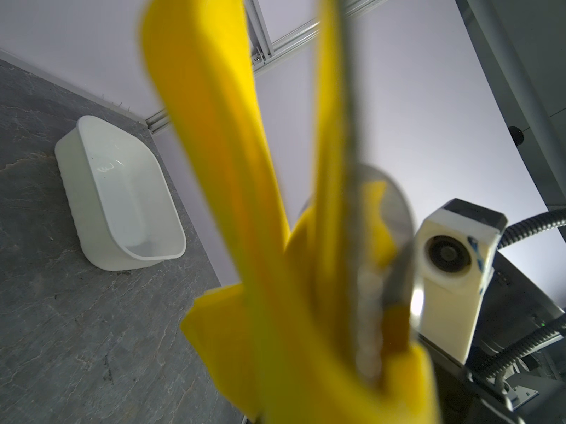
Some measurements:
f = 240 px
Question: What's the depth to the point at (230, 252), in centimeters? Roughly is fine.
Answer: approx. 8 cm

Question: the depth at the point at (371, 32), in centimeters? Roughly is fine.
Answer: approx. 66 cm

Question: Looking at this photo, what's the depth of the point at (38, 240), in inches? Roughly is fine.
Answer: approx. 13 in

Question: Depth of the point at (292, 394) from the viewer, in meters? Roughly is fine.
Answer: approx. 0.06 m

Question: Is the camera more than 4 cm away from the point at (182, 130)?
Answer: yep

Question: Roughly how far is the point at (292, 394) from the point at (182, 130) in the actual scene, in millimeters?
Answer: approx. 78 mm

